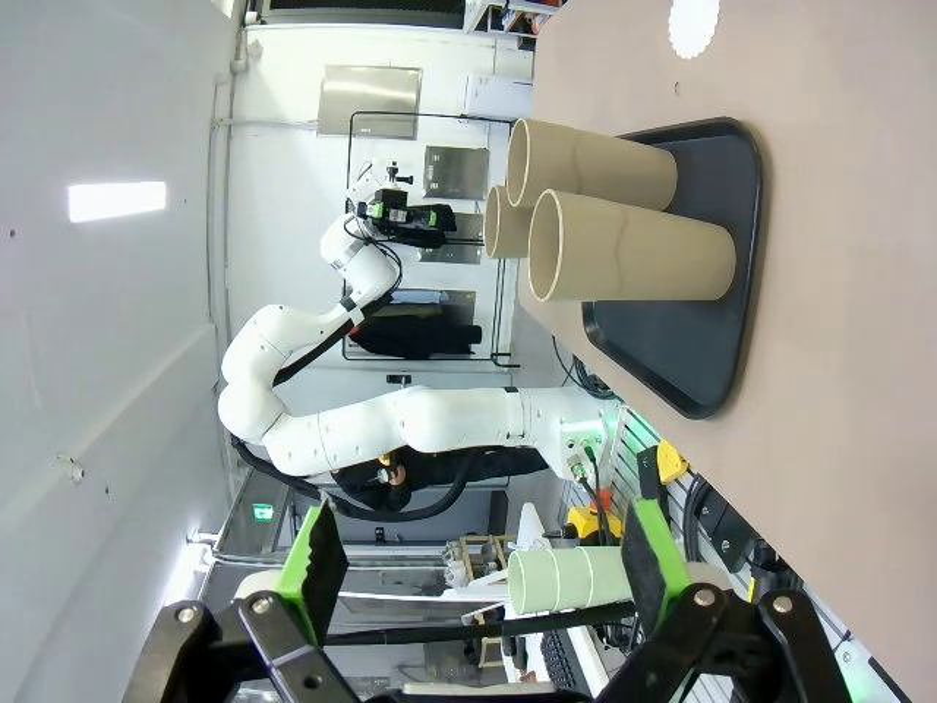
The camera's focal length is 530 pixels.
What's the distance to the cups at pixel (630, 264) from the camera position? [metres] roughly 0.374 m
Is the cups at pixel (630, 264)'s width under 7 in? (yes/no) yes
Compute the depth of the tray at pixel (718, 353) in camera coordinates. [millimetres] roughly 417 mm
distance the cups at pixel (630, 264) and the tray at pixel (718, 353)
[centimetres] roughly 11.9 cm
